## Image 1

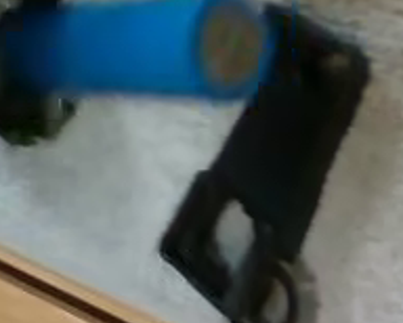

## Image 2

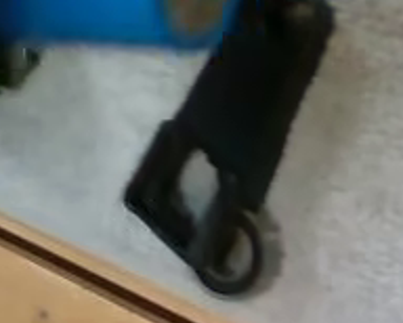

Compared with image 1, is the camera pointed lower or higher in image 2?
lower
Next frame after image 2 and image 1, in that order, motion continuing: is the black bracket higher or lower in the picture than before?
lower
